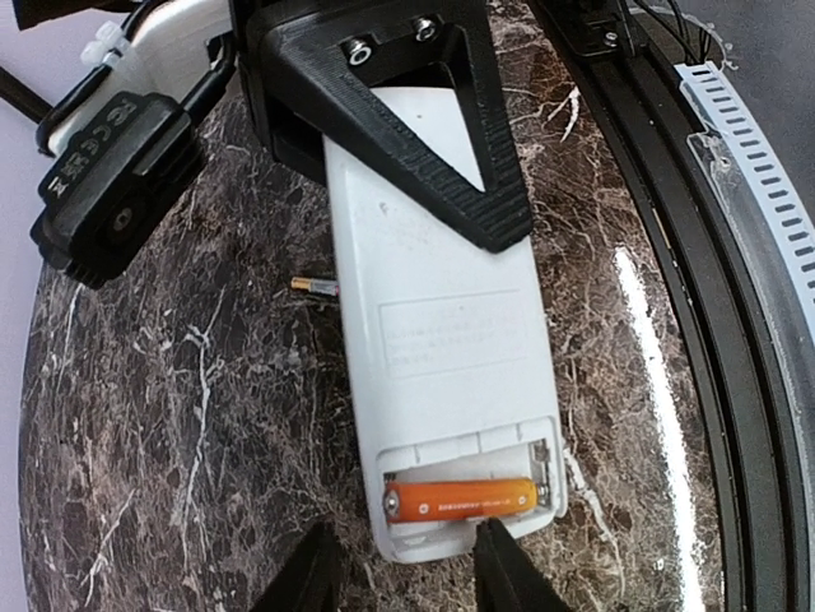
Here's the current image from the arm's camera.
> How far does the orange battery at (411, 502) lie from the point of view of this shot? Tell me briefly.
Roughly 96 mm.
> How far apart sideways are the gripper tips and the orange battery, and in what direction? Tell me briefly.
From here, 1 mm to the right.
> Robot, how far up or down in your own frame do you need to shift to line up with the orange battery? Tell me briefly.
6 mm up in the tool frame.
